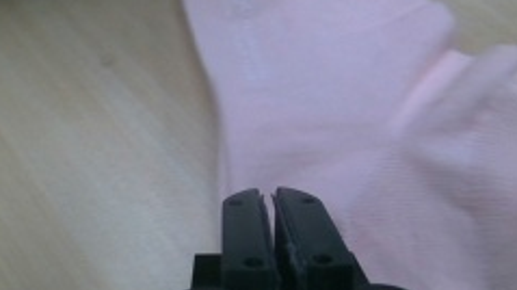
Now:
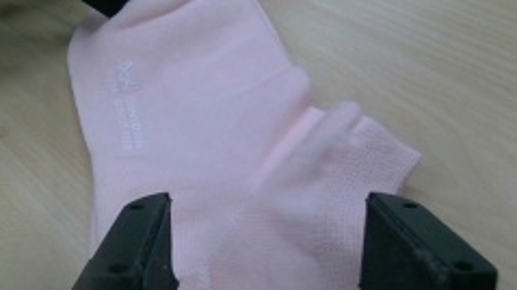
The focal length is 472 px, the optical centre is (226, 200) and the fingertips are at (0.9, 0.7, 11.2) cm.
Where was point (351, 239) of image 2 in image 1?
out of view
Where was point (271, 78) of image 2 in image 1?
[408, 14]
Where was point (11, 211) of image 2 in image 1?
[124, 144]
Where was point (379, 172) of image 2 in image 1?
out of view
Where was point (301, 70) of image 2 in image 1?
[443, 7]
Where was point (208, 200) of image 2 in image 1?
[343, 143]
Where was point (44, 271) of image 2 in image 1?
[163, 213]
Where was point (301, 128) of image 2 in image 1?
[443, 72]
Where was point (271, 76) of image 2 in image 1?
[408, 12]
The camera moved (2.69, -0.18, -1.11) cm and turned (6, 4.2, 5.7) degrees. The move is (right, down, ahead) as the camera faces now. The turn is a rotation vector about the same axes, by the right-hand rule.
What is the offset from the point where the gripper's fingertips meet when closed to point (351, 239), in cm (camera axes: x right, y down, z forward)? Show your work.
In image 1: out of view, so can't triangulate
Depth ≈ 10.8 cm
Right of the camera = (x − centre x) × depth / focal length = (351 − 226) × 10.8 / 472 = 2.9 cm
Down from the camera = (y − centre y) × depth / focal length = (239 − 200) × 10.8 / 472 = 0.9 cm
From the fingertips = (right, down, depth) − fingertips = (2.9, 0.9, 10.8) − (0.9, 0.7, 11.2) = (2.0, 0.2, -0.4) cm
Between the fingers? yes
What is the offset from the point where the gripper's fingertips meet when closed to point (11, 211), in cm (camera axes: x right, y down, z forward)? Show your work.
In image 1: (124, 144)
Lens distortion: small
Without the rotation = (124, 144) rotated by (-6, -4.2, -5.7) degrees = (85, 205)
Shift in x = 85 − 11 = 74 px
Pixels from centre = 85 − 226 = -141 px
Depth = (focal length × move right − pixels from centre × move ahead) / shift = (472 × 2.69 − (-141) × (-1.11)) / 74 = (1269.68 − 156.51) / 74 = 1113.17 / 74 = 15.0 cm
Right of the camera = (x − centre x) × depth / focal length = (11 − 226) × 15.0 / 472 = -6.8 cm
Down from the camera = (y − centre y) × depth / focal length = (211 − 200) × 15.0 / 472 = 0.3 cm
From the fingertips = (right, down, depth) − fingertips = (-6.8, 0.3, 15.0) − (0.9, 0.7, 11.2) = (-7.7, -0.4, 3.8) cm
Between the fingers? no
